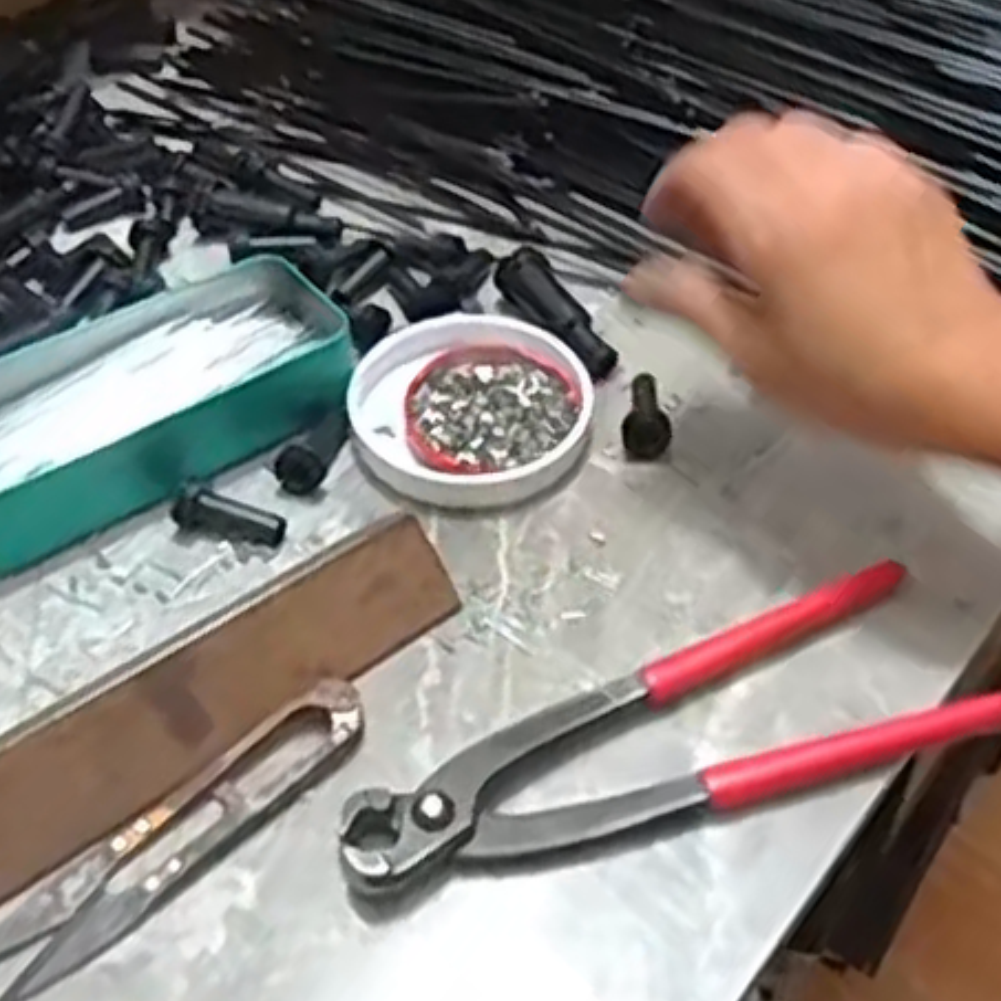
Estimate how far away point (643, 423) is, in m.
0.48
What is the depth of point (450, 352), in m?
0.48
